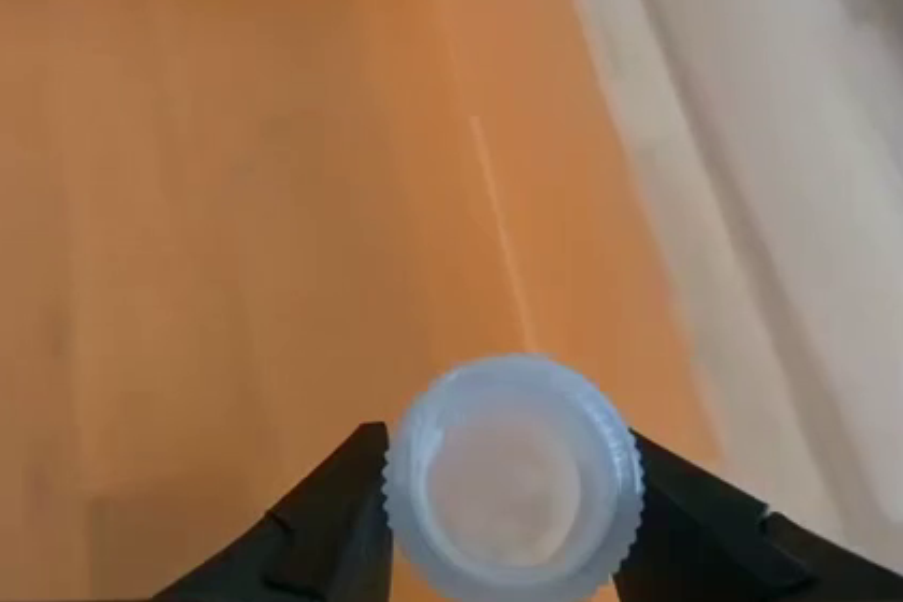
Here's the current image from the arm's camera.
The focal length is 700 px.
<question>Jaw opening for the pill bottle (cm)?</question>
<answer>3.1 cm.</answer>
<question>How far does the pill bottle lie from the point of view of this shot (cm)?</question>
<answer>8.6 cm.</answer>
